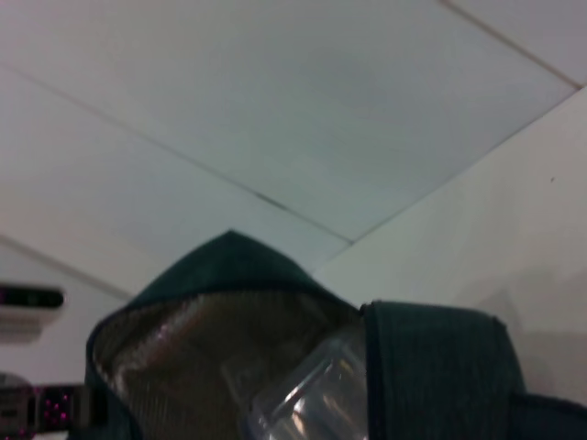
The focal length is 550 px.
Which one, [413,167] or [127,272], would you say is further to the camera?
[127,272]

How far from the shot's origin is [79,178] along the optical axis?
77.5 centimetres

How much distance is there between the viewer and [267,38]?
459 millimetres

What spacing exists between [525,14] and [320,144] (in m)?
0.229

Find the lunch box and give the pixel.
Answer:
[307,393]

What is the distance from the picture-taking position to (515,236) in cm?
41.4

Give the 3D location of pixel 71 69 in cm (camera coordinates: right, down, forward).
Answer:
(-23.2, -15.5, 57.1)

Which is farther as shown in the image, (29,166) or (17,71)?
(29,166)

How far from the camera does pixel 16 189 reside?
88.6 centimetres

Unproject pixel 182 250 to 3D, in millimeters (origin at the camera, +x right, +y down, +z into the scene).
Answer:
(-186, 46, 881)

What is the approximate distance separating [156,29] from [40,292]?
9.49 inches

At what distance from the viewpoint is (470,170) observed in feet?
1.704

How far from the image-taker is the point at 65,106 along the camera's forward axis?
0.633m

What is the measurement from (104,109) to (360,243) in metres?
0.339

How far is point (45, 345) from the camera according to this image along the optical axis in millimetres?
1204

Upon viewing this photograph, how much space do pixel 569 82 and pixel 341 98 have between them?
0.180 metres

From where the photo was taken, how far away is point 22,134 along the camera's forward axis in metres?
0.720

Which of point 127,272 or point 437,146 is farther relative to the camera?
point 127,272
